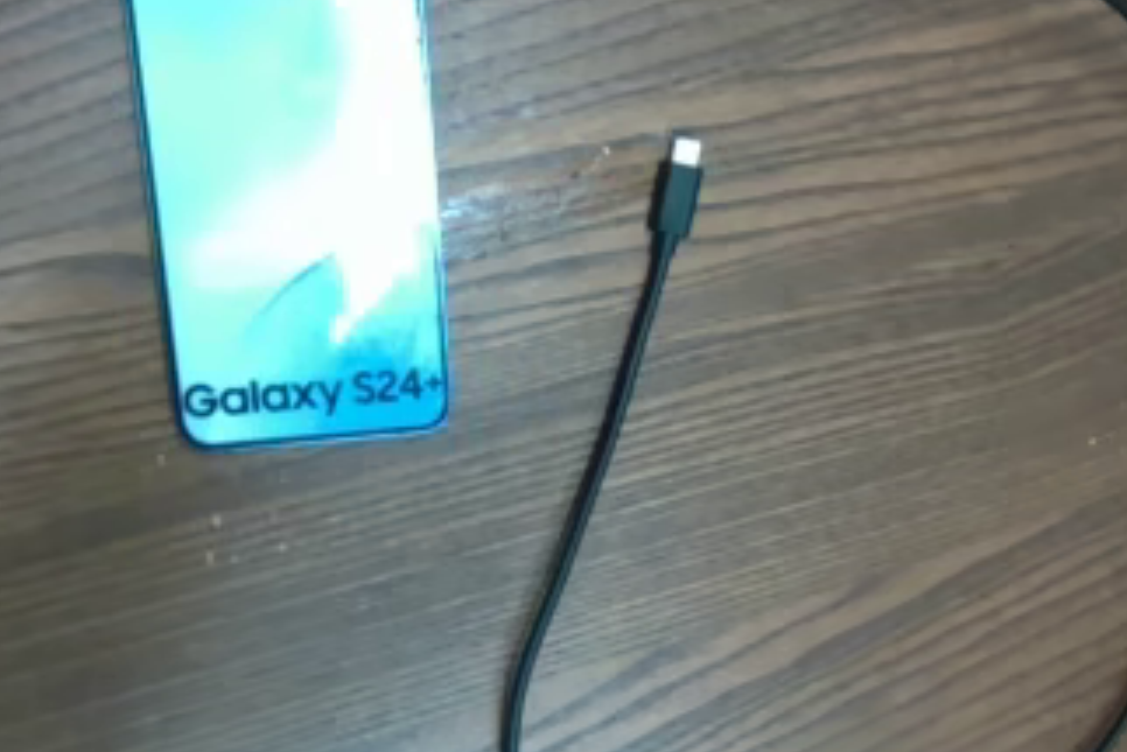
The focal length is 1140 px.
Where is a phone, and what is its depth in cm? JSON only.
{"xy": [274, 5], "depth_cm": 29.1}
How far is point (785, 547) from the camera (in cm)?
36.7
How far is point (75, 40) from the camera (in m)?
0.290
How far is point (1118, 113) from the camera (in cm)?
36.3
